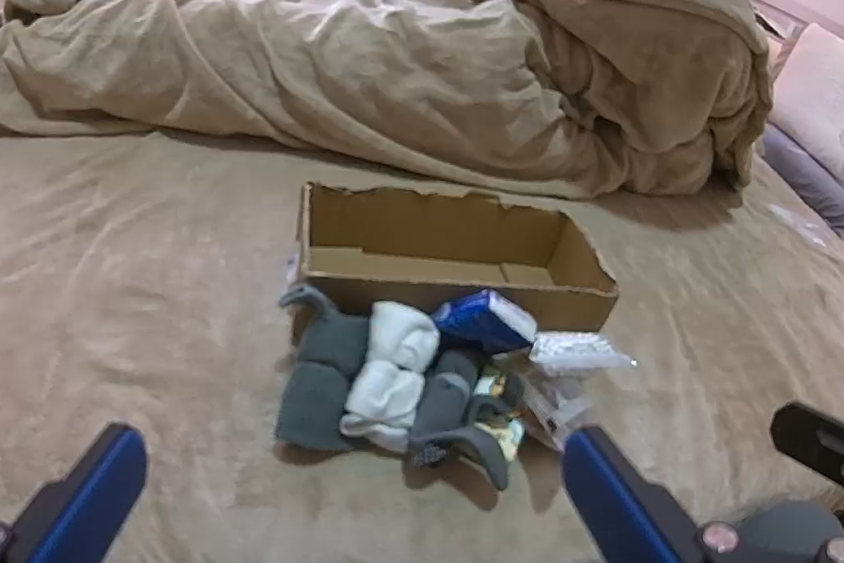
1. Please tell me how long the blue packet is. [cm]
Maybe 6.5 cm.
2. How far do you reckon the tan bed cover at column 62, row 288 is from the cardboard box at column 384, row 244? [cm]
It's about 29.5 cm.
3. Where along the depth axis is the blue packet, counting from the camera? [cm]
Its depth is about 32.2 cm.
